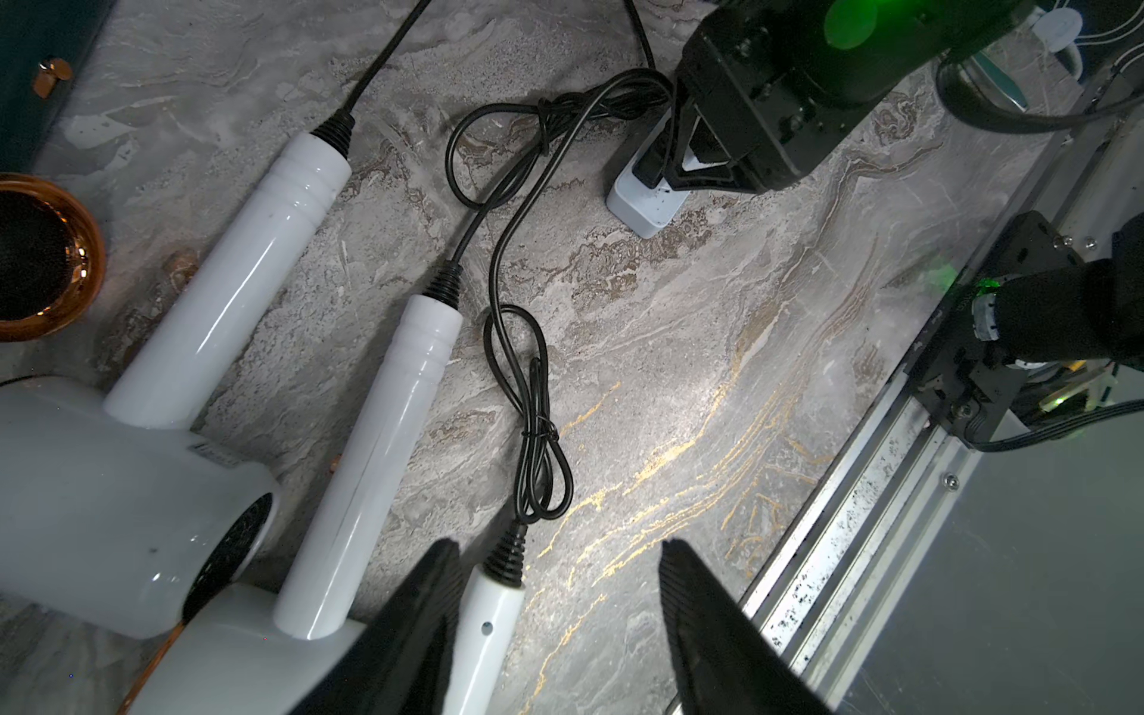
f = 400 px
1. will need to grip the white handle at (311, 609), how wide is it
32 millimetres.
